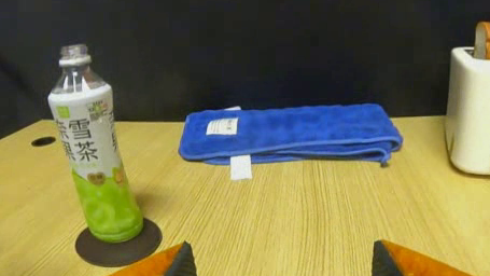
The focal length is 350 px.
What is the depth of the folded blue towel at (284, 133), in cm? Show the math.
Real span ≈ 38.5 cm
Edges: (182, 135), (399, 132)
Apparent span = √((399 − 182)² + (135 − 132)²) = 217 px
Distance from the camera = focal length × real span / apparent span = 350 × 38.5 / 217 = 62.1 cm
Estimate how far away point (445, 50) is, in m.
0.605
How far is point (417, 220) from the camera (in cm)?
33.5
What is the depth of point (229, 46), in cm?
67.1
